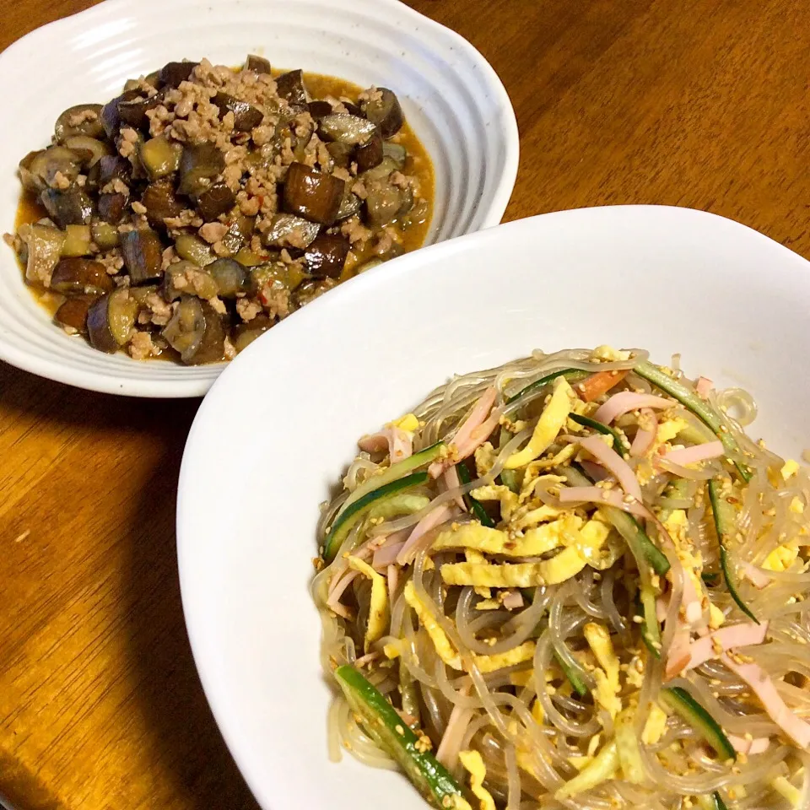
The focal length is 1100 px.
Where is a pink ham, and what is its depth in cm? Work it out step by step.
Location: (710, 642)
Endpoints: (666, 665), (767, 624)
Size in pixels = √((767 - 666)² + (665 - 624)²) = 109 px
Physical size ≈ 3.1 cm
Depth = focal length × physical size / size in pixels = 1100 × 3.1 / 109 = 31.3 cm
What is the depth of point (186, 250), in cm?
42.3
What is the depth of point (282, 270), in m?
0.43
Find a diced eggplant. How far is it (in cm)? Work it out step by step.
Location: (196, 332)
Endpoints: (182, 296), (207, 362)
Size in pixels = √((207 - 182)² + (362 - 296)²) = 71 px
Physical size ≈ 2.6 cm
Depth = focal length × physical size / size in pixels = 1100 × 2.6 / 71 = 40.3 cm
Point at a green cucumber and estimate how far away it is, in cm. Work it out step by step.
Location: (722, 539)
Endpoints: (712, 480), (758, 623)
Size in pixels = √((758 - 712)² + (623 - 480)²) = 150 px
Physical size ≈ 4.5 cm
Depth = focal length × physical size / size in pixels = 1100 × 4.5 / 150 = 33.0 cm
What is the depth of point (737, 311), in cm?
35.5
